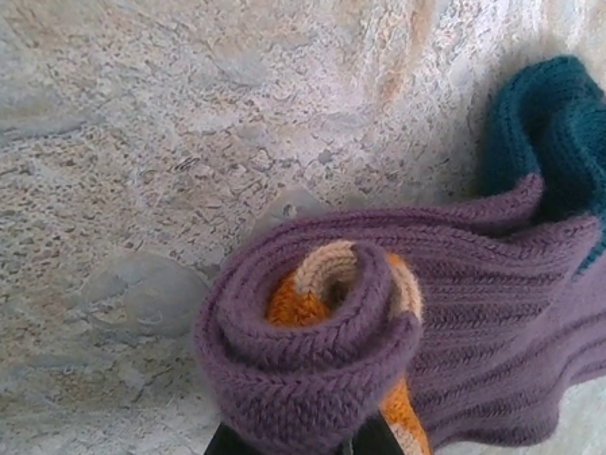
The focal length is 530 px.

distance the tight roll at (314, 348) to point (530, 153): 63 millimetres
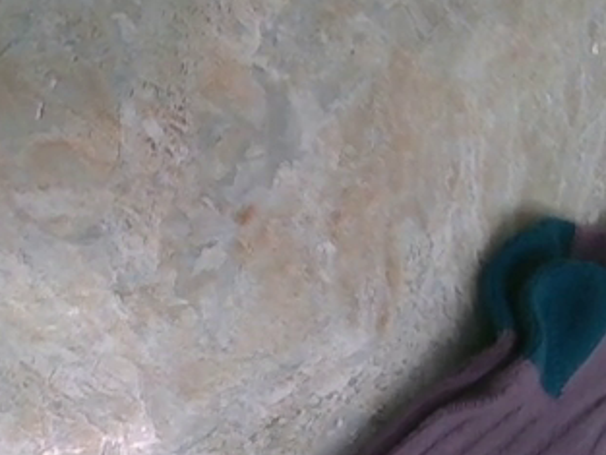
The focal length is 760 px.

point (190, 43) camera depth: 153 millimetres
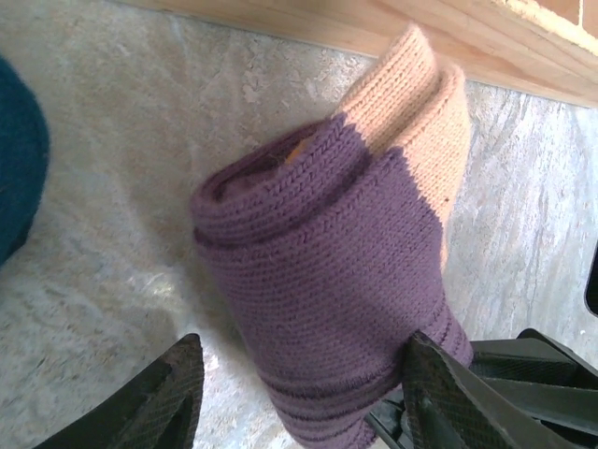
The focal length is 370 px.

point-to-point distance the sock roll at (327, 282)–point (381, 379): 37 millimetres
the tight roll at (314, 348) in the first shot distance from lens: 69 millimetres
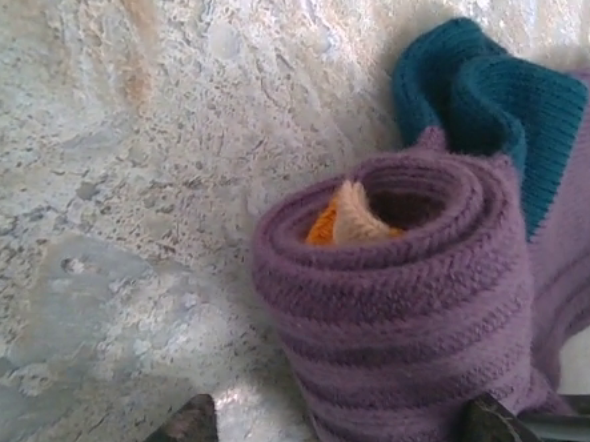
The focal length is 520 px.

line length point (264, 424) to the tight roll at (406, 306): 47 millimetres
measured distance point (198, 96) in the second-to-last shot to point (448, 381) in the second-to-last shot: 90 millimetres
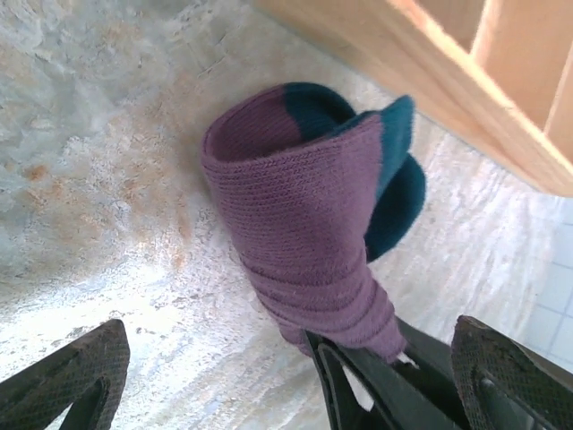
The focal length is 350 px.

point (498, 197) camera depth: 314 millimetres
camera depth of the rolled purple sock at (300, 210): 108 millimetres
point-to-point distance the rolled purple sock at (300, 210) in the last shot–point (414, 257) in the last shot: 165 millimetres
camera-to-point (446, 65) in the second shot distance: 198 millimetres
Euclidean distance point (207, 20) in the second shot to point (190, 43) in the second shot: 6 millimetres
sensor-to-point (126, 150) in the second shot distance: 149 millimetres
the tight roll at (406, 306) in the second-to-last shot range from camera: 76 millimetres
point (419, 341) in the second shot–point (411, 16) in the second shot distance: 86 millimetres
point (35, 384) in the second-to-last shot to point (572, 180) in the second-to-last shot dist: 144 millimetres
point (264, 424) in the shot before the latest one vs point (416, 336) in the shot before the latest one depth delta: 29 millimetres
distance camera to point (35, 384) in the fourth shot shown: 81 millimetres
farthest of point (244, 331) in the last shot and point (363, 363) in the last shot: Point (244, 331) in the last shot
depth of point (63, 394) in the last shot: 69 millimetres
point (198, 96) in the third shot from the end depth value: 100 millimetres
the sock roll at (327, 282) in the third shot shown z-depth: 78 millimetres
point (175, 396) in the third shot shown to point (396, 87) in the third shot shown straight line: 78 millimetres
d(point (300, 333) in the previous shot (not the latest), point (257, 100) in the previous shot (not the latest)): 43 millimetres
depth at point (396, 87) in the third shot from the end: 76 millimetres
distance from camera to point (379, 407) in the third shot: 111 millimetres
